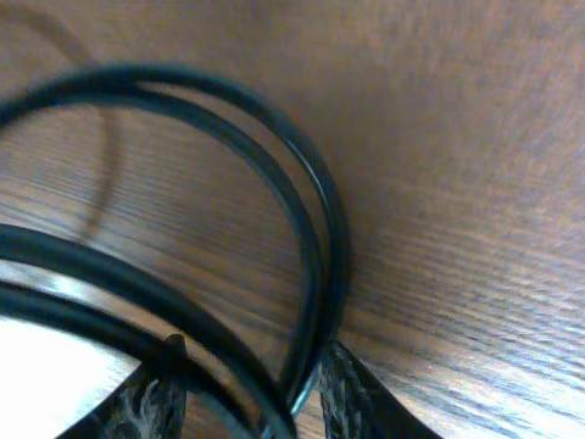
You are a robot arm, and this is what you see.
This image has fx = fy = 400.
Input: Which is closer: the point at (574, 120), the point at (196, 231)? Use a full sentence.
Output: Comparing the point at (574, 120) and the point at (196, 231), the smaller distance from the camera belongs to the point at (574, 120).
Input: Give the depth of the point at (165, 59) relative to the camera. Use a full sentence.
Output: The point at (165, 59) is at a depth of 13.7 cm.
Input: Quick one: depth of the point at (557, 57)? Use a full sentence.
Output: The estimated depth of the point at (557, 57) from the camera is 10.5 cm.
Input: Estimate depth: the point at (246, 335). Use a full sentence.
Output: The range from the camera to the point at (246, 335) is 12.8 cm.
Input: How far from the camera would you say the point at (486, 160) is? Use a full sentence.
Output: From the viewpoint of this photo, the point at (486, 160) is 10.9 cm away.
Input: Estimate how far from the lens the point at (368, 301) is. Use a full sentence.
Output: Seen from the camera, the point at (368, 301) lies at a depth of 11.7 cm.
Input: Judging from the image, how far is the point at (486, 160) from the point at (246, 335)? Use a full sentence.
Output: A straight line from the point at (486, 160) to the point at (246, 335) would be 8.7 cm long.
